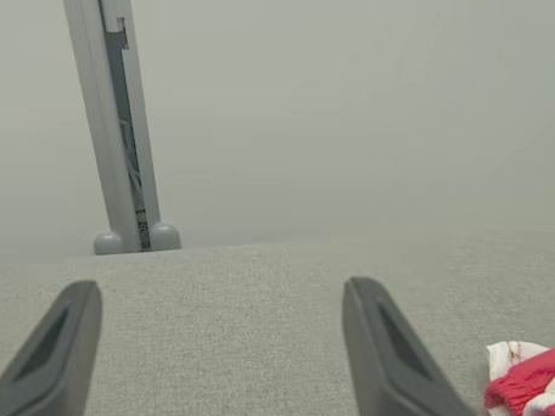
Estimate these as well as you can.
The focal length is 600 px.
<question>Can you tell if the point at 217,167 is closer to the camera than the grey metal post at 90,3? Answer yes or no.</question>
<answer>no</answer>
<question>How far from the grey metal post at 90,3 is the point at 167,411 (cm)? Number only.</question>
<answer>50.8</answer>
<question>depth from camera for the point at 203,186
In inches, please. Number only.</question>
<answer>30.6</answer>
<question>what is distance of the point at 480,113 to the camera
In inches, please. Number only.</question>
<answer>30.1</answer>
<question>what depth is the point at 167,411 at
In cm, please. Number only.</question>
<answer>30.6</answer>
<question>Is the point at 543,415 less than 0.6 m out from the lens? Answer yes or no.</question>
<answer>yes</answer>
